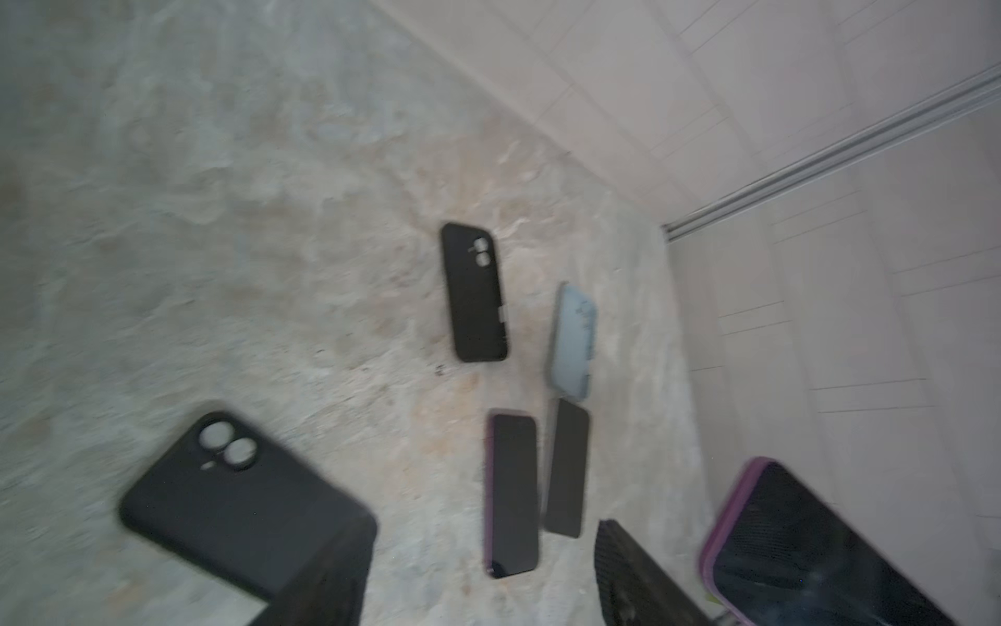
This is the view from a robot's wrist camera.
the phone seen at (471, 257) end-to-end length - 153mm
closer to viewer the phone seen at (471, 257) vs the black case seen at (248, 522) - the black case
